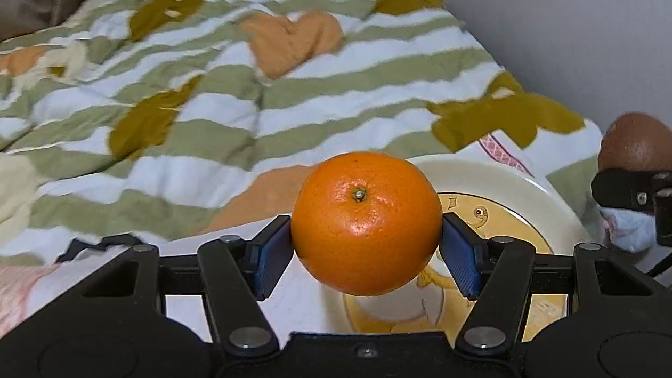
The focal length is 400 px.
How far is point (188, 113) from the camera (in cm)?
60.5
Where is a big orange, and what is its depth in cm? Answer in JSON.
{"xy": [367, 217], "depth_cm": 12.8}
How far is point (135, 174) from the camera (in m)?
0.514
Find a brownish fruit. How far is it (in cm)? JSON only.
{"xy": [636, 142], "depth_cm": 16.2}
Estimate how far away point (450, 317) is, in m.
0.249
